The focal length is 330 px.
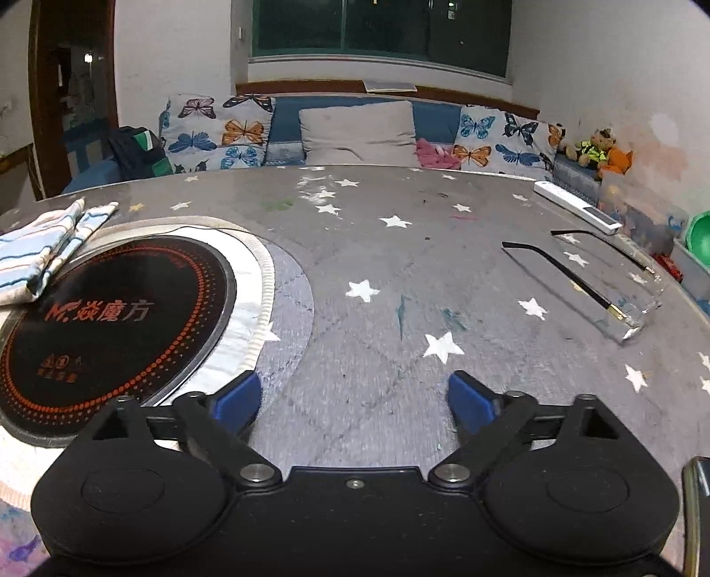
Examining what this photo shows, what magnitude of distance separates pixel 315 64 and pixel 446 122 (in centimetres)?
107.7

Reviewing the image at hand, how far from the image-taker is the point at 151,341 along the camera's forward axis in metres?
0.171

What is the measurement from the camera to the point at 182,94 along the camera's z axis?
1362mm

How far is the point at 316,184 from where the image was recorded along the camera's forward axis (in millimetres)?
394

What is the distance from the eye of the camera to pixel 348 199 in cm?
35.4

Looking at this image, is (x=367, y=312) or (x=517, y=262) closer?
(x=367, y=312)

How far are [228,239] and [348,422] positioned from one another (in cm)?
20.0

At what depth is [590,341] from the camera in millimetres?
182

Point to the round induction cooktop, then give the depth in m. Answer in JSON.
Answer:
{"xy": [115, 319], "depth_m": 0.183}

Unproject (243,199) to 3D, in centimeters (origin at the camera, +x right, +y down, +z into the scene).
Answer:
(-12.5, -10.8, 35.3)

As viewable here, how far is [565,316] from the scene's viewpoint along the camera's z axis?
0.670 feet

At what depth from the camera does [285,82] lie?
1637 mm

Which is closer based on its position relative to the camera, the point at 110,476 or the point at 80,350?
the point at 110,476

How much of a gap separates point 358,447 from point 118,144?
153.0 cm

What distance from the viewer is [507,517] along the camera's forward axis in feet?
0.133

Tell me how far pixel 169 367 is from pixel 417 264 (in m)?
0.184

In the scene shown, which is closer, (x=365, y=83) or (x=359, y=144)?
(x=359, y=144)

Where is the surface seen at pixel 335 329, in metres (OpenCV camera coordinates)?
(-0.010, 0.019, 0.187)
